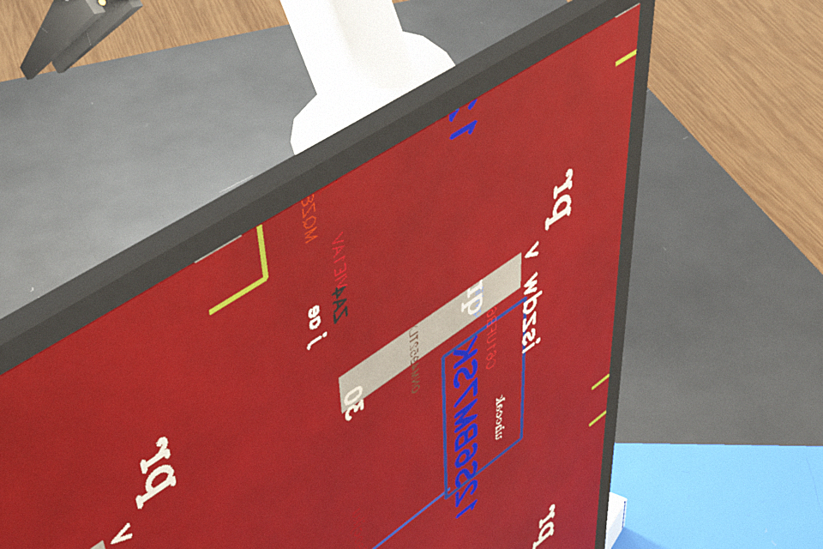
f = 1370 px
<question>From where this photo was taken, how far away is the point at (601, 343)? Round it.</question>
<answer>That's 21 inches.</answer>
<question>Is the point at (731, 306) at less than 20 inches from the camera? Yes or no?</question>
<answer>No</answer>
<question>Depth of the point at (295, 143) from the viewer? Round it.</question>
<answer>The point at (295, 143) sits about 37 inches away.</answer>
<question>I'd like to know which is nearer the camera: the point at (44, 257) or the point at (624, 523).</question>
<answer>That would be the point at (624, 523).</answer>
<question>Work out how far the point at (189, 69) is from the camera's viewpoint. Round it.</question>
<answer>About 51 inches from the camera.</answer>
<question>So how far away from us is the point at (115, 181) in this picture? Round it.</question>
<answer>It's 46 inches away.</answer>
